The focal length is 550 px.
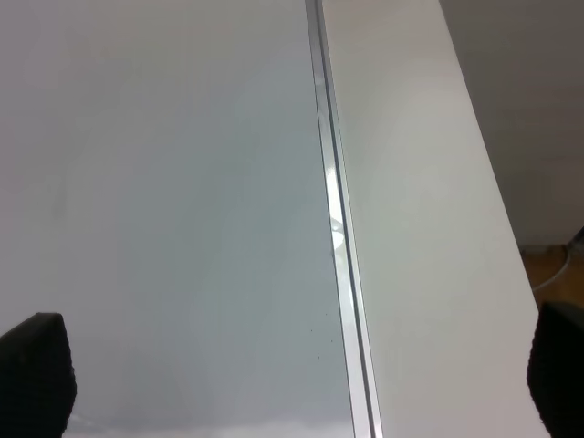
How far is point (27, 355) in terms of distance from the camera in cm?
10.2

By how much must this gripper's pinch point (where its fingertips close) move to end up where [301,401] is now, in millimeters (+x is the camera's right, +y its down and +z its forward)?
(2, 77, 215)

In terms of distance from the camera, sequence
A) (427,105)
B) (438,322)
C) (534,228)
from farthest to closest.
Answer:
1. (534,228)
2. (427,105)
3. (438,322)

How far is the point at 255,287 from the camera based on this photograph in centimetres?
38.0

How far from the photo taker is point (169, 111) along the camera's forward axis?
1.583ft

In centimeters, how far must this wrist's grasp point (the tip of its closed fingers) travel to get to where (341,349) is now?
24.5

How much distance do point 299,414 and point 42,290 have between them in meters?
0.19

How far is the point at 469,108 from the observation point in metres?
0.51

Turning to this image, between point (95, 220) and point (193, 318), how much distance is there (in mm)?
111

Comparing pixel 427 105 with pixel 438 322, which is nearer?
pixel 438 322

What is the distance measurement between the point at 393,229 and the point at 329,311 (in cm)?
9.0

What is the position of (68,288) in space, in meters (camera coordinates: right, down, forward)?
(-0.148, 0.044, 0.370)

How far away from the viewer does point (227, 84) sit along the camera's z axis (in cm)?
50.9

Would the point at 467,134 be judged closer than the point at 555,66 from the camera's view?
Yes

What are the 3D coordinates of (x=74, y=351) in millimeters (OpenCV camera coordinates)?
(-134, 80, 344)

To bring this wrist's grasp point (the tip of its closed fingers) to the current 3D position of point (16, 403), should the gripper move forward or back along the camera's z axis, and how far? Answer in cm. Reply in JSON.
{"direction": "back", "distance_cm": 2.0}

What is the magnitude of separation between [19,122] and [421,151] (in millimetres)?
339

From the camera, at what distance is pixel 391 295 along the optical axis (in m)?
0.39

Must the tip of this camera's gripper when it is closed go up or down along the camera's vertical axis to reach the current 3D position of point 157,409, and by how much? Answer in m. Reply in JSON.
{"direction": "down", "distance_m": 0.079}

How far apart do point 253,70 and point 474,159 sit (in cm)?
21.8

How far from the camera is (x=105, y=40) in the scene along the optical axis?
53.7 cm

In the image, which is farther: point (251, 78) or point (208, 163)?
point (251, 78)

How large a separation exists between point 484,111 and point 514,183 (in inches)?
9.85

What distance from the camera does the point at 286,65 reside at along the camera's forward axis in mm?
532

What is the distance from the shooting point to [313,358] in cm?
35.2

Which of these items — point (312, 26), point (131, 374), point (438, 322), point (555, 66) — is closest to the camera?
point (131, 374)

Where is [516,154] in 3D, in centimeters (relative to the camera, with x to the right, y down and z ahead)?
(44.9, -13.5, 110.1)
